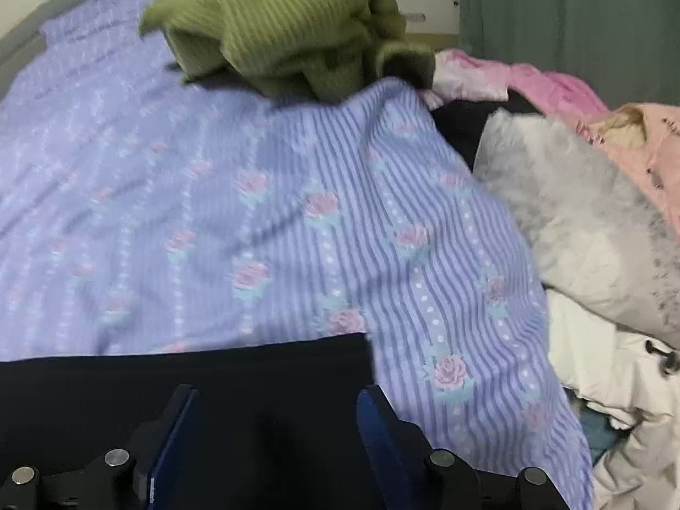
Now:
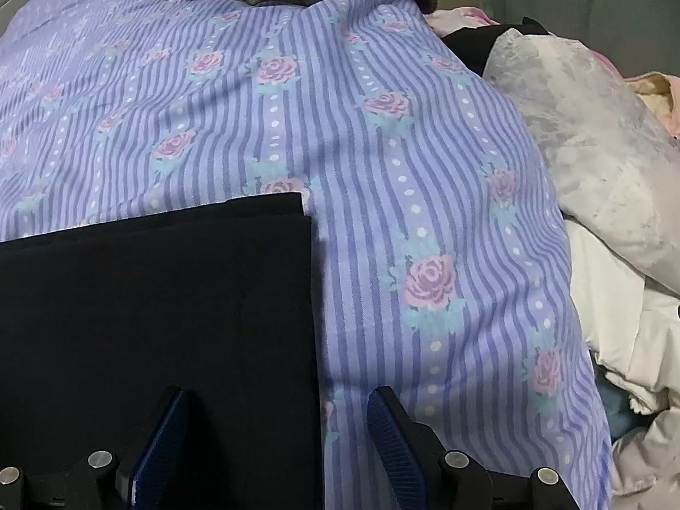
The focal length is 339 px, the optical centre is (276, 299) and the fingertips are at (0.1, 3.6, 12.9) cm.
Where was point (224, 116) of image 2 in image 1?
[285, 248]
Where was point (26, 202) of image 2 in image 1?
[111, 316]
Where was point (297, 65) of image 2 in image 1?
[338, 200]
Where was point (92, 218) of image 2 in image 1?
[189, 341]
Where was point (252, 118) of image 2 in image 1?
[310, 253]
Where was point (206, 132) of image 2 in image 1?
[275, 265]
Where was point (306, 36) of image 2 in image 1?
[339, 165]
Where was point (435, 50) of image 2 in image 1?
[439, 157]
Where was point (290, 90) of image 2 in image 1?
[336, 226]
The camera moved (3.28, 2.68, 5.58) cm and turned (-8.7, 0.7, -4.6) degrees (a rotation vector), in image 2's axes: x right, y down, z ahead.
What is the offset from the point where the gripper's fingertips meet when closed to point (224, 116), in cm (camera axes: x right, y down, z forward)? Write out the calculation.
In image 1: (285, 248)
Lens distortion: too large to triangulate
Estimated depth ~ 14.4 cm
Right of the camera ~ -2.5 cm
Down from the camera ~ -8.8 cm
Offset = (right, down, depth) - fingertips = (-2.5, -8.8, 14.4) - (0.1, 3.6, 12.9) = (-2.6, -12.4, 1.5) cm
Would closing now pinch that exact spot? no
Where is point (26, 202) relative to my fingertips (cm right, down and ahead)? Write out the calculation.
In image 1: (111, 316)
Lens distortion: too large to triangulate
Estimated depth ~ 16.0 cm
Right of the camera ~ -15.3 cm
Down from the camera ~ -6.0 cm
Offset = (right, down, depth) - fingertips = (-15.3, -6.0, 16.0) - (0.1, 3.6, 12.9) = (-15.4, -9.6, 3.1) cm
Would closing now pinch that exact spot? no
